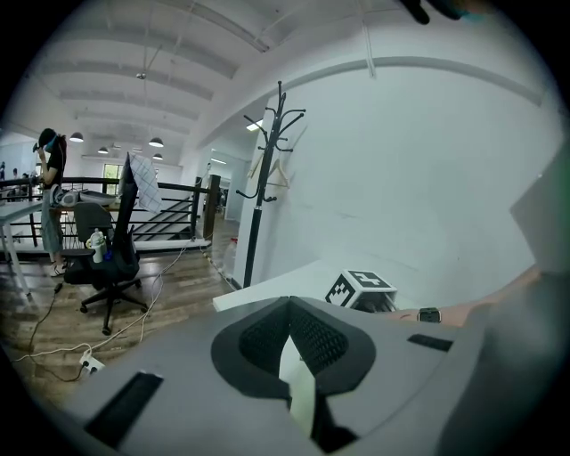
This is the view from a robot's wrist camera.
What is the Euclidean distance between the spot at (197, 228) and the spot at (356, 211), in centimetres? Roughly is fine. 298cm.
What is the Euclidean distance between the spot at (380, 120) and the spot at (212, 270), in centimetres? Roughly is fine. 219cm.
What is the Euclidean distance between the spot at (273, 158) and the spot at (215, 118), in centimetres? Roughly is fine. 241cm.
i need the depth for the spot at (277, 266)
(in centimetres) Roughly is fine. 101cm.
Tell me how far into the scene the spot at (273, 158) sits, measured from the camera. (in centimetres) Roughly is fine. 105cm.
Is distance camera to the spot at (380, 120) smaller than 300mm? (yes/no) No.
